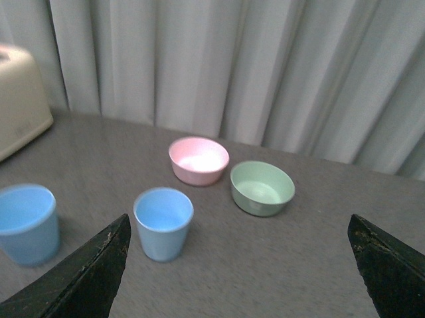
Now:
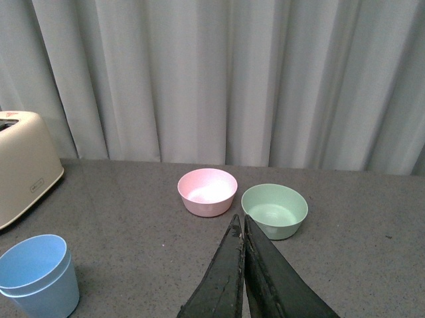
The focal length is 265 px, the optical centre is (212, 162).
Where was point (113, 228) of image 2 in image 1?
[99, 183]
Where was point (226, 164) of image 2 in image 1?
[220, 138]
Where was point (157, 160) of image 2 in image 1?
[151, 123]
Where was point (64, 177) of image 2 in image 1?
[52, 126]
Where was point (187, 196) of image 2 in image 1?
[177, 162]
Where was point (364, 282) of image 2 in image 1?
[336, 265]
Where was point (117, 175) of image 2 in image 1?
[108, 132]
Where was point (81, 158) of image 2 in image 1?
[71, 109]
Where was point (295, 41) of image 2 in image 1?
[310, 21]
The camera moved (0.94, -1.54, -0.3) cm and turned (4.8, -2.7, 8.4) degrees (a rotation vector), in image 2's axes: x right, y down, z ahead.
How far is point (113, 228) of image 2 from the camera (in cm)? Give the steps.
Match in image 1: (99, 183)
Lens distortion: small
Corrected for the turn = (99, 183) rotated by (-4.8, 2.7, -8.4) degrees = (118, 220)
Shift in y = 220 - 228 = -8 px, too small to triangulate
Estimated depth ≈ 49.3 cm
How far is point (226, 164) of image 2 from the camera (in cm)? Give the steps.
Match in image 1: (220, 138)
Lens distortion: small
Corrected for the turn = (220, 138) rotated by (-4.8, 2.7, -8.4) degrees = (230, 158)
Shift in y = 158 - 164 = -6 px, too small to triangulate
Estimated depth ≈ 73.1 cm
